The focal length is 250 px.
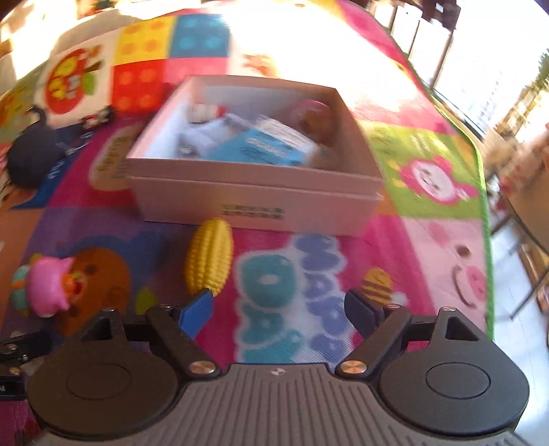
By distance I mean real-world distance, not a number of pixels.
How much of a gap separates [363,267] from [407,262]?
51 mm

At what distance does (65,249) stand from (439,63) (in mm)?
3262

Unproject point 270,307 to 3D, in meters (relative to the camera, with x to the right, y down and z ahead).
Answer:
(-0.004, 0.055, 0.180)

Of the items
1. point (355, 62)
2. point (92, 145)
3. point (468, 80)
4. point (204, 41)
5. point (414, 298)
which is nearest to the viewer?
point (414, 298)

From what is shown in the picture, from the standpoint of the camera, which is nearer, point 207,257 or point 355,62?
point 207,257

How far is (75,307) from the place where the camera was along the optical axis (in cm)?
15.0

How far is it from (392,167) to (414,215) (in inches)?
3.33

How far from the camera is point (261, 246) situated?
21.1 centimetres

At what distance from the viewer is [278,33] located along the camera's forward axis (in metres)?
0.330

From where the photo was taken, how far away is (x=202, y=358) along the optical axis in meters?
0.060

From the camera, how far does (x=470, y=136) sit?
1601 millimetres

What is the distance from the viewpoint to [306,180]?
17.6 cm

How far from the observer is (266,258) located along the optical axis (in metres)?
0.205

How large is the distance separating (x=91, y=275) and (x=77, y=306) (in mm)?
30

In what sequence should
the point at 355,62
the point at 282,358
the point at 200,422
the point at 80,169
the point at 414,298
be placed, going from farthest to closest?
the point at 355,62, the point at 80,169, the point at 414,298, the point at 282,358, the point at 200,422

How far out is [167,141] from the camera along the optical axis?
0.779 ft

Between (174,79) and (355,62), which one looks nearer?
(174,79)

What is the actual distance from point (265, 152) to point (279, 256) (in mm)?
91

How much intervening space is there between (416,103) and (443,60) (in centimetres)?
269.0

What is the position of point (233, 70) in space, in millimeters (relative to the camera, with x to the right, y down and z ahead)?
(-67, -246, 333)

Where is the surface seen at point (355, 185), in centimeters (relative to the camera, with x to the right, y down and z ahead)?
(5.7, -3.4, 18.0)

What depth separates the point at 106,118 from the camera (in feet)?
0.956

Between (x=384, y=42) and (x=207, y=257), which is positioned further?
(x=384, y=42)
